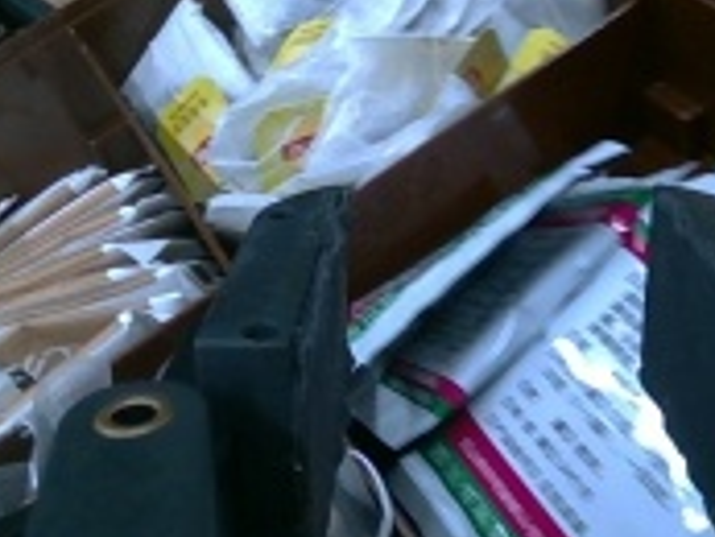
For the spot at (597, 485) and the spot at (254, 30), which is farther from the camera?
the spot at (254, 30)
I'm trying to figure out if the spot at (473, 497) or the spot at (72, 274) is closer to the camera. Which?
the spot at (473, 497)
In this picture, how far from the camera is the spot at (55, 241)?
9.9 inches
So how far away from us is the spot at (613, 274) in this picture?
6.6 inches
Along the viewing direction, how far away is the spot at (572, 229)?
7.2 inches
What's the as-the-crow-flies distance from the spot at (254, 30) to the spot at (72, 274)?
3.6 inches
